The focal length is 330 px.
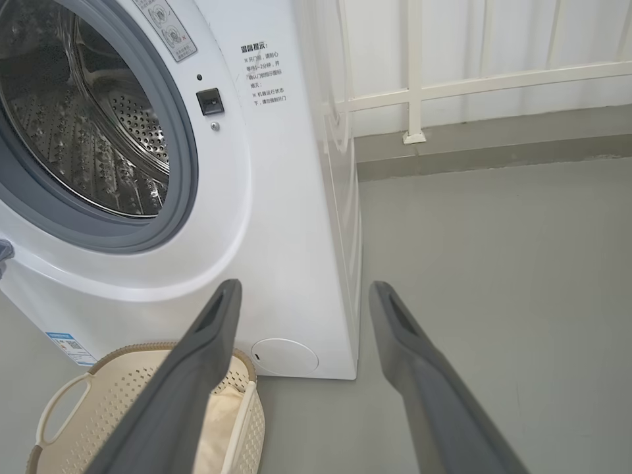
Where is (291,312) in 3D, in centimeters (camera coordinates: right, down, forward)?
(-3.2, 10.0, 42.5)

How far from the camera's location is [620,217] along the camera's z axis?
73.5cm

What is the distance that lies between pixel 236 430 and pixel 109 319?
0.298 meters

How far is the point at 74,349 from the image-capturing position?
22.54 inches

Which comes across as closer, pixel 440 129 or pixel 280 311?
pixel 280 311

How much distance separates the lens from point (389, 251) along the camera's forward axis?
0.769 metres

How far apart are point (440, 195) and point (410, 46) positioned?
0.423 meters

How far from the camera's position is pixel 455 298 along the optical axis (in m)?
0.629

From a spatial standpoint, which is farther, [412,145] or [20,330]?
[412,145]

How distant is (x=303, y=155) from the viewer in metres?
0.293

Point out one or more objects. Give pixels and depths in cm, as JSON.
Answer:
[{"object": "low grey kerb", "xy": [500, 141], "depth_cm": 96.2}]

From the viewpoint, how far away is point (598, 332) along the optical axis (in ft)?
1.718

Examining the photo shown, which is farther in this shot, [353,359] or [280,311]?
[353,359]

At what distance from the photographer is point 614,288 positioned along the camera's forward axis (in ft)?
1.920

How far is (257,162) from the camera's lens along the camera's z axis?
0.302 metres

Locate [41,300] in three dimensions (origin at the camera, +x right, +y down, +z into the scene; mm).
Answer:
(-450, 105, 490)

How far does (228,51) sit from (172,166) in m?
0.140

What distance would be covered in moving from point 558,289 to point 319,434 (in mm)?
499
